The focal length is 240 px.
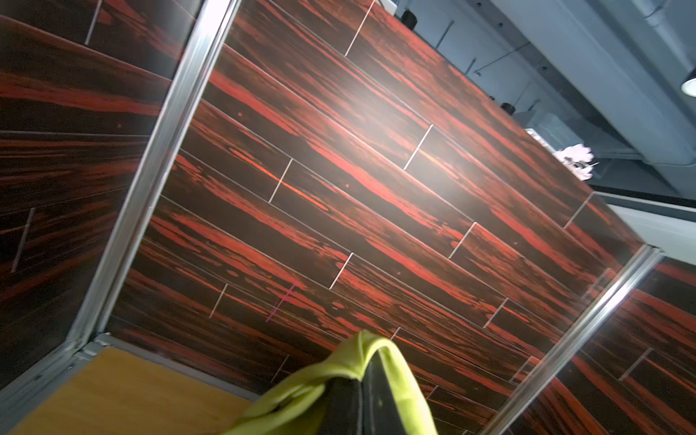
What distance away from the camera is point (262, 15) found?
46.3 centimetres

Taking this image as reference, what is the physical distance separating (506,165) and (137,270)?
35.79 inches

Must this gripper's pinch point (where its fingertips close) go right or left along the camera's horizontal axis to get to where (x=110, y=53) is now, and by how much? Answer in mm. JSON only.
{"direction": "left", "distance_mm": 343}

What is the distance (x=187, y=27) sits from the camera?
43.6 centimetres

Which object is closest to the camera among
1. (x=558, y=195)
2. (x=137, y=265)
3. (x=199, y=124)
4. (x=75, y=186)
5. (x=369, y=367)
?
(x=369, y=367)

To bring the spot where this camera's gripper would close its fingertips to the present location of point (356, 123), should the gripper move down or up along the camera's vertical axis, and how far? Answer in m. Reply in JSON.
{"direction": "up", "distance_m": 0.248}

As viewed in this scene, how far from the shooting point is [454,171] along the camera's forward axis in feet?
1.874

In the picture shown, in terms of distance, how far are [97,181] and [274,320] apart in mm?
444

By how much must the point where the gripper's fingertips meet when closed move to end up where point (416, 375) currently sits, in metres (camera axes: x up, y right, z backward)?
(-0.384, 0.175, -0.648)

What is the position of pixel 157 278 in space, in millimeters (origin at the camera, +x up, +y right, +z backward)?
(-127, -486, -588)

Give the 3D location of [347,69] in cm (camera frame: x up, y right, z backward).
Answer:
(29.0, -2.2, -49.6)

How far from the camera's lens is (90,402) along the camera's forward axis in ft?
1.632

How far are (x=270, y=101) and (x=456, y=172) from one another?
435 mm

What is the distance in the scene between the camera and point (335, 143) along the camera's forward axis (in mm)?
531

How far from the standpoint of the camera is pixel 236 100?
49.7 centimetres

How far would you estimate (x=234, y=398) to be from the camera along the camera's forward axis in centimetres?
65.4

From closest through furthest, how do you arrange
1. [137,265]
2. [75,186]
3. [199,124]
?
[75,186] < [199,124] < [137,265]

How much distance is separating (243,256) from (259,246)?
0.151 ft

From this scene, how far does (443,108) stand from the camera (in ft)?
1.740

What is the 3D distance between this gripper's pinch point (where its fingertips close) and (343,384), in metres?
0.021

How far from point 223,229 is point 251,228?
2.49 inches

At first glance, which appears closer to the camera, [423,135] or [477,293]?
[423,135]

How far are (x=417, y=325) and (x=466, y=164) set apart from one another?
1.389ft

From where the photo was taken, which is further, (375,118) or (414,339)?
(414,339)

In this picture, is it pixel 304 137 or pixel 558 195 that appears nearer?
pixel 304 137

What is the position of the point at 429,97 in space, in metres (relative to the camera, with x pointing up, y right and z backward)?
(0.249, 0.152, -0.522)

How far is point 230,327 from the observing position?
0.639 metres
